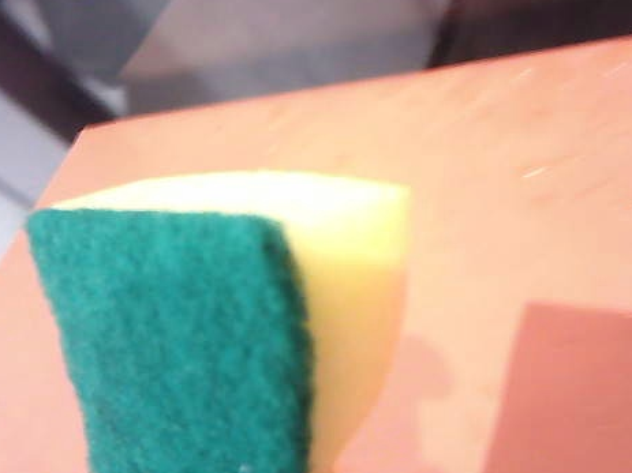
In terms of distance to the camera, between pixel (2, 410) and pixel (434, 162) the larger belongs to pixel (2, 410).
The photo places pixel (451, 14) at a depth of 44.4 cm.
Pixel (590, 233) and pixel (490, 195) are 5.8 cm apart.
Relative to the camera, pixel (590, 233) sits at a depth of 28.4 cm.
